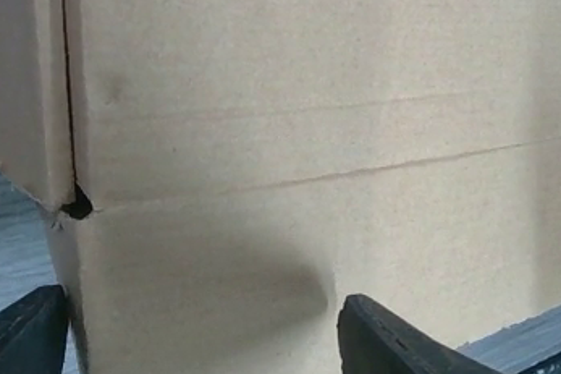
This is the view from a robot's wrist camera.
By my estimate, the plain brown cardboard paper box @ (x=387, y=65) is 14.8 centimetres from the camera.
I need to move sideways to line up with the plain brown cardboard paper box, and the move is 4.4 centimetres right.
